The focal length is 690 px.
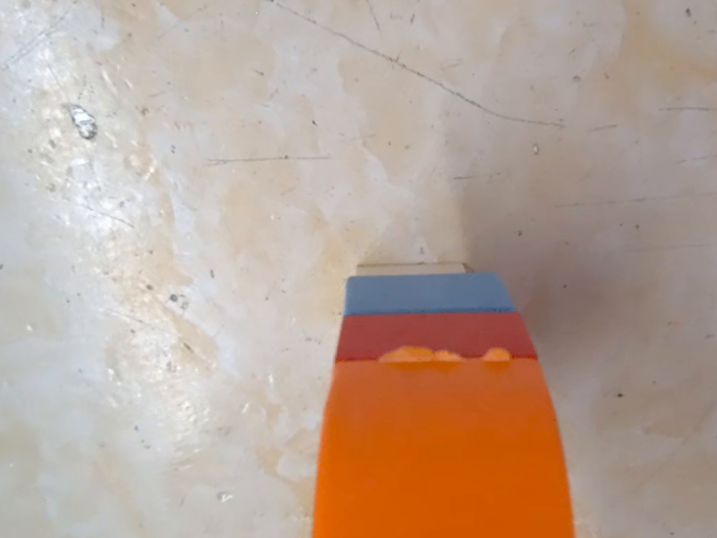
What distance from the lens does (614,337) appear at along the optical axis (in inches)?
8.08

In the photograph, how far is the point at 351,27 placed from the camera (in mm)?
181

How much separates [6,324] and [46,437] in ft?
0.113

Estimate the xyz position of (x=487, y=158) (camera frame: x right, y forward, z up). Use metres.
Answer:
(0.037, 0.190, 0.028)

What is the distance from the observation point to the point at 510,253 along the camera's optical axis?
0.649 feet

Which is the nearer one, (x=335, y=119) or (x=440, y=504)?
(x=440, y=504)

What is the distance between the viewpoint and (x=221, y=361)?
20.8 cm

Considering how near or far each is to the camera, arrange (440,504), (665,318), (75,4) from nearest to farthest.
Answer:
(440,504) → (75,4) → (665,318)

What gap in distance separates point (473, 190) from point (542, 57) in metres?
0.038

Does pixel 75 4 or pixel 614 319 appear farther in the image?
pixel 614 319

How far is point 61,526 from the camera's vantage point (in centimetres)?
22.4

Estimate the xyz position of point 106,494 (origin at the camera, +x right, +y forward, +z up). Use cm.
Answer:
(-7.7, 22.1, -6.6)

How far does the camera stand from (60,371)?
209mm

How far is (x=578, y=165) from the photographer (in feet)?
0.624

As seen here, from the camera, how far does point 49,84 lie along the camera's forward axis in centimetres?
18.7

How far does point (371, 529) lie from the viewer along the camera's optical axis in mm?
84

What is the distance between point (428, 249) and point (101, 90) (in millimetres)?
94

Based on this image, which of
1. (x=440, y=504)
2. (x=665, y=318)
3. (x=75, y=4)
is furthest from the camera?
(x=665, y=318)

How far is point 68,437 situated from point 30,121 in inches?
3.40

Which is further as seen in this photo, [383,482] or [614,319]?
[614,319]

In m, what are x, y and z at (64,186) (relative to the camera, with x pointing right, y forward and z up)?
(-0.076, 0.194, 0.020)

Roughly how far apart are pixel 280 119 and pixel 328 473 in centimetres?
11.7

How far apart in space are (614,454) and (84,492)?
6.70 inches
